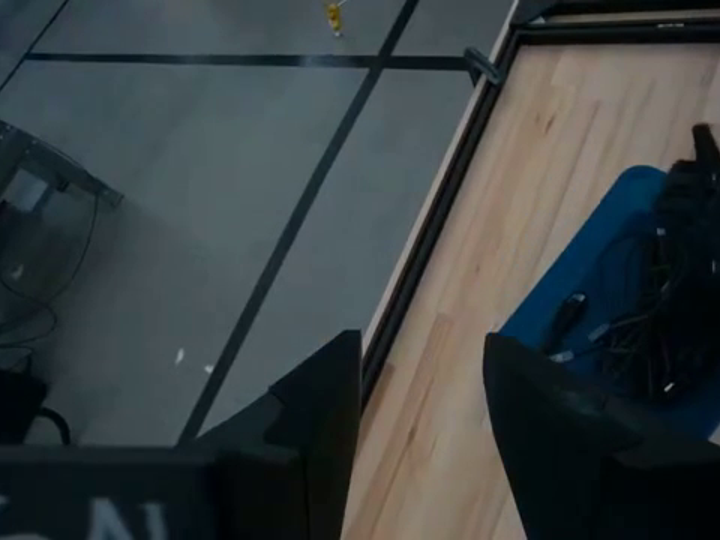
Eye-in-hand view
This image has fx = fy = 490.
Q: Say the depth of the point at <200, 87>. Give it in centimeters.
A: approximately 283.3 cm
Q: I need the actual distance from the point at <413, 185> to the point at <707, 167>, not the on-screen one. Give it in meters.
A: approximately 1.461 m
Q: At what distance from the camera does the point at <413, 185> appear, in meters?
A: approximately 1.822 m
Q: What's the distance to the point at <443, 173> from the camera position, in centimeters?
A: approximately 64.7 cm
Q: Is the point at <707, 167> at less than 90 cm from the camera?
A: yes
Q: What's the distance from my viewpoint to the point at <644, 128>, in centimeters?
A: approximately 55.6 cm
